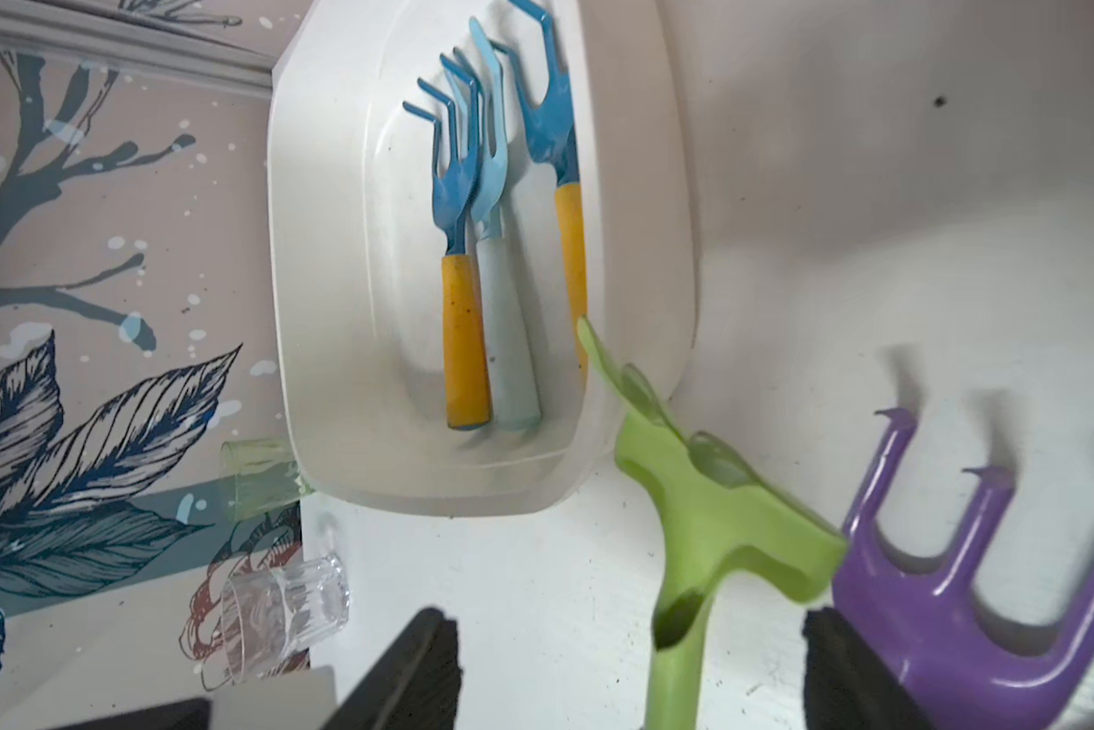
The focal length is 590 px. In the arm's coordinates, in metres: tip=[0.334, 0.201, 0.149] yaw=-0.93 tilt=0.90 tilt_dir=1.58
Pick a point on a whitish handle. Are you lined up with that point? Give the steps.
Whitish handle: at (517, 413)
Going straight down, the gripper lands at: (790, 548)
Error right in the image ≈ -0.221 m
Error up in the image ≈ -0.006 m (measured in the arm's xy plane; from this camera angle, the point appears above the landing spot)
Image right, in the arm's axes = (cos(yaw), sin(yaw)) = (cos(-0.93), sin(-0.93)) = (0.598, -0.802)
Image up, in the arm's axes = (-sin(yaw), cos(yaw)) = (0.802, 0.598)
Move = error right × image right + error up × image up = -0.221 × (0.598, -0.802) + (-0.006) × (0.802, 0.598) = (-0.137, 0.174) m
Goal = tip + move = (0.334, 0.201) + (-0.137, 0.174) = (0.197, 0.375) m
Length of the move = √((-0.137)² + 0.174²) = 0.221 m
Lined up (within 0.02 m)? 0.221 ≥ 0.02, so no
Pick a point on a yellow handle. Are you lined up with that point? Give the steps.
Yellow handle: at (464, 330)
Going straight down, the gripper lands at: (790, 548)
Error right in the image ≈ -0.263 m
Error up in the image ≈ 0.037 m
Image right, in the arm's axes = (cos(yaw), sin(yaw)) = (cos(-0.93), sin(-0.93)) = (0.598, -0.802)
Image up, in the arm's axes = (-sin(yaw), cos(yaw)) = (0.802, 0.598)
Move = error right × image right + error up × image up = -0.263 × (0.598, -0.802) + 0.037 × (0.802, 0.598) = (-0.128, 0.233) m
Goal = tip + move = (0.334, 0.201) + (-0.128, 0.233) = (0.206, 0.434) m
Length of the move = √((-0.128)² + 0.233²) = 0.266 m
Lined up (within 0.02 m)? 0.266 ≥ 0.02, so no
